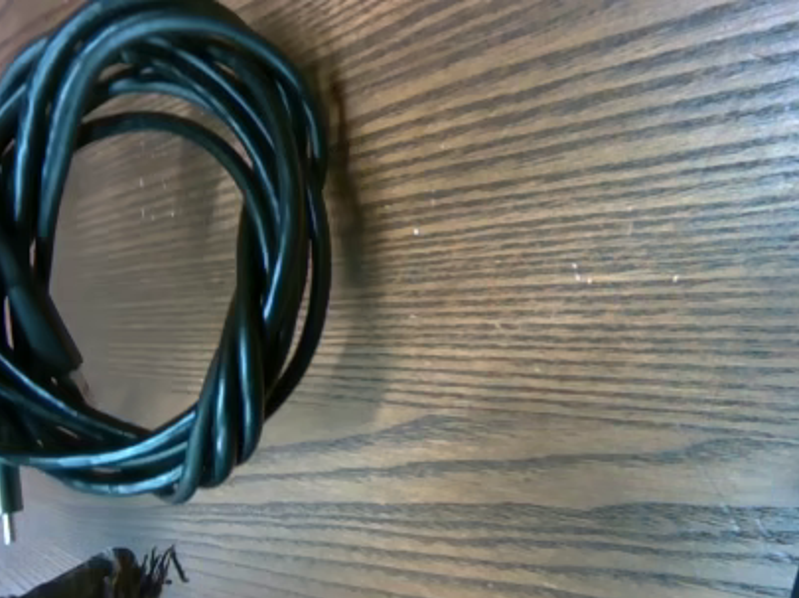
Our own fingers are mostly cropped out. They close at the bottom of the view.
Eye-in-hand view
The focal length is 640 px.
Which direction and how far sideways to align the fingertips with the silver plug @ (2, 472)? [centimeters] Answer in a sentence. The side-to-side move that centers the gripper on the silver plug @ (2, 472) is 12 centimeters to the left.
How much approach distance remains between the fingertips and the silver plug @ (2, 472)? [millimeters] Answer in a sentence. Depth-wise, along the approach, the silver plug @ (2, 472) lies in front of the fingers by 61 millimeters.
